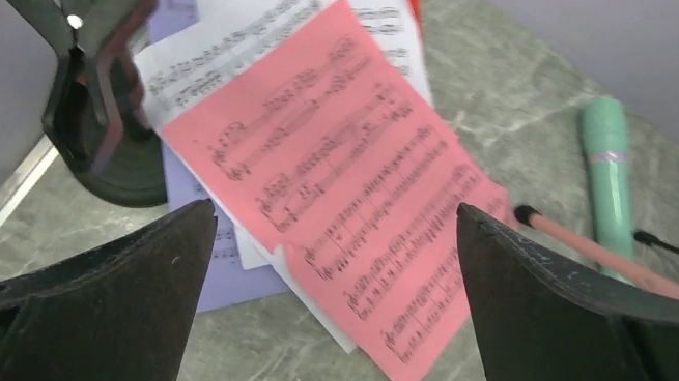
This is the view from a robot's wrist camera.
With x increasing toward the image's left edge, which of the white page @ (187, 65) or the green microphone has the smaller x? the green microphone
If the white page were nudged away from the picture's centre line, which way would it travel, right or left? left
If you index the photo as a matrix with rows counted from the top, does the white page sit in a later row than the green microphone? no
If the gripper ignored the item closer to the image's bottom edge, which of the white page or the green microphone would it pick? the white page
If the gripper moved a little to the left in this view, would it get closer to the green microphone? no
